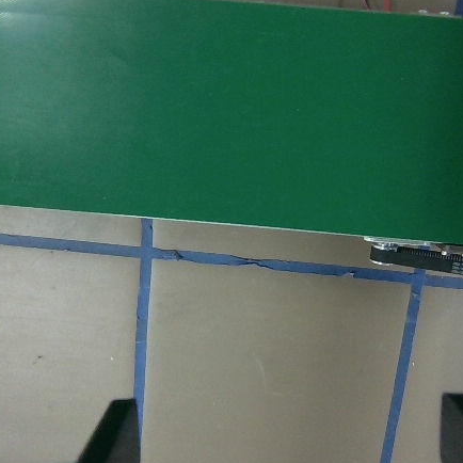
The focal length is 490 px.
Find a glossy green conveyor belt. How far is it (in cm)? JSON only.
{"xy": [106, 101], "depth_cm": 33.4}
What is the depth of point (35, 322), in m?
0.448
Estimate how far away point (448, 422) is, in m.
0.140
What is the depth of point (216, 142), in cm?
33.7
